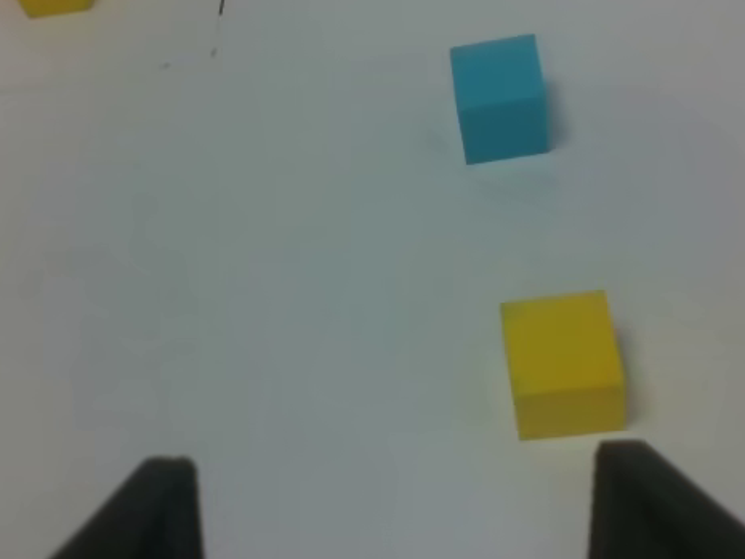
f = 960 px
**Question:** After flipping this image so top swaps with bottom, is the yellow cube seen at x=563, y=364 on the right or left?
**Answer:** Right

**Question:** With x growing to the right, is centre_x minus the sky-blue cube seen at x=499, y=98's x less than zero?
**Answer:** Yes

